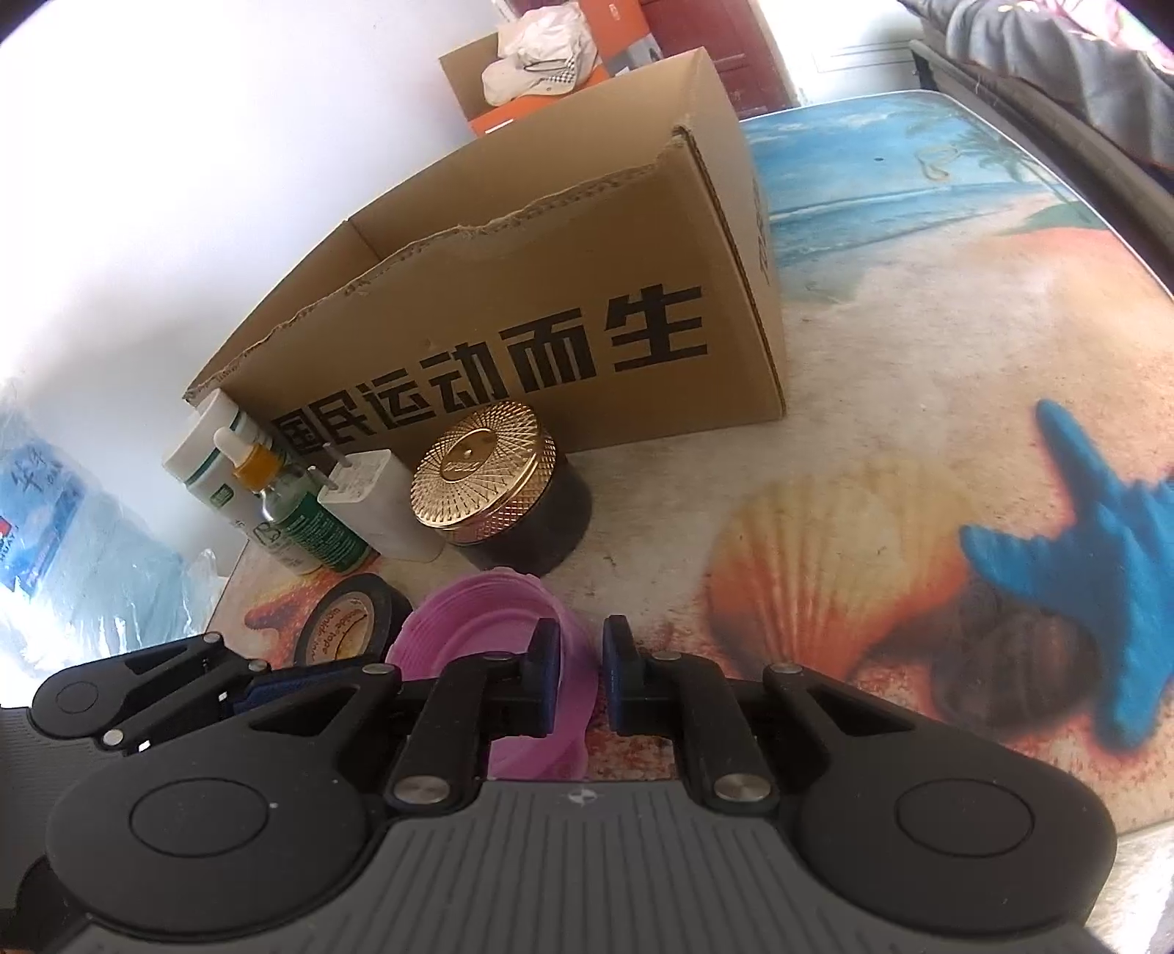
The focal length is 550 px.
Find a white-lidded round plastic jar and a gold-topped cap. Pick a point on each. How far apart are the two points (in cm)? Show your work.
White-lidded round plastic jar: at (197, 465), depth ≈ 21.8 cm
Gold-topped cap: at (491, 465), depth ≈ 18.0 cm
Difference in the image plane ≈ 15.7 cm
Depth difference = 21.8 - 18.0 = 3.8 cm
Straight-line distance = sqrt(difference in the image plane^2 + depth difference^2) = sqrt(15.7^2 + 3.8^2) = 16.2 cm
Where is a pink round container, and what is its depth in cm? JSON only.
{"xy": [486, 610], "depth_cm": 16.5}
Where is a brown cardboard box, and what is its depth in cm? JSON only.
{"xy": [580, 263], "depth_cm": 15.1}
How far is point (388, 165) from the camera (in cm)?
105.7
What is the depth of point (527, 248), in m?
0.150
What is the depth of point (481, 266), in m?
0.158
